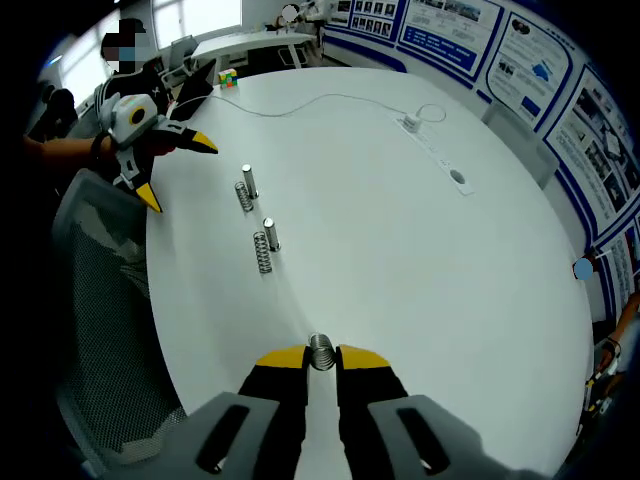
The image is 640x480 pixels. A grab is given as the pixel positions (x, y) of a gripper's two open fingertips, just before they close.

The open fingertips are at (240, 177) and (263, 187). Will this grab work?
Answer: Yes

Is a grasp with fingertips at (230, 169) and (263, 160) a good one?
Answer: No

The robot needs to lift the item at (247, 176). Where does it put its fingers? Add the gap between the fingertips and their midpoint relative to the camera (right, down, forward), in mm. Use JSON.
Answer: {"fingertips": [[232, 194], [266, 173]], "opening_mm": 58, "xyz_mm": [-102, -87, 269]}

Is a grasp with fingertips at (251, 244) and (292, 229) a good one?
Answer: Yes

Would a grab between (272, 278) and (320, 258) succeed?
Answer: No

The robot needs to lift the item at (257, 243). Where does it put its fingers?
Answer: [[255, 222], [273, 260]]

